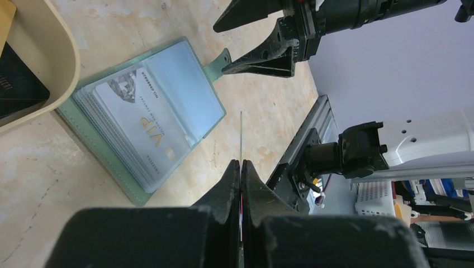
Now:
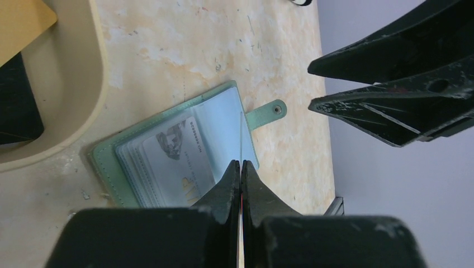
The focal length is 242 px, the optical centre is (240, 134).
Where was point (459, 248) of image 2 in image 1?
[429, 107]
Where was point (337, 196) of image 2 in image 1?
[321, 94]
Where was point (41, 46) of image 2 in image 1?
[15, 32]
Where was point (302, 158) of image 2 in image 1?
hidden
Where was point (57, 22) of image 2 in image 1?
[16, 8]
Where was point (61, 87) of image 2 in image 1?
[45, 59]
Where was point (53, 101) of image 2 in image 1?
[45, 71]
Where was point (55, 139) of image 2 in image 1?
[61, 92]
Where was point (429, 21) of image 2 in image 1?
out of view
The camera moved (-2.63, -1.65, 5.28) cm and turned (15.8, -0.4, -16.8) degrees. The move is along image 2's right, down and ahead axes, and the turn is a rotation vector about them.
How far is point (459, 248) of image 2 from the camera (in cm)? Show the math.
Match in image 1: (429, 107)
Lens distortion: small
Corrected for the turn = (429, 107) rotated by (-15.8, 0.4, 16.8) degrees = (429, 232)
Shift in x = 429 − 459 = -30 px
Pixels from centre = 429 − 240 = 189 px
Depth = (focal length × move right − pixels from centre × move ahead) / shift = (242 × (-2.63) − 189 × 5.28) / (-30) = (-636.46 − 997.92) / (-30) = -1634.38 / (-30) = 54.5 cm
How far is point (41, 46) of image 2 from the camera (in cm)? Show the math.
Match in image 1: (15, 32)
Lens distortion: small
Corrected for the turn = (15, 32) rotated by (-15.8, 0.4, 16.8) degrees = (66, 51)
Shift in x = 66 − 41 = 25 px
Pixels from centre = 66 − 240 = -174 px
Depth = (focal length × move right − pixels from centre × move ahead) / shift = (242 × (-2.63) − (-174) × 5.28) / 25 = (-636.46 − (-918.72)) / 25 = 282.26 / 25 = 11.3 cm
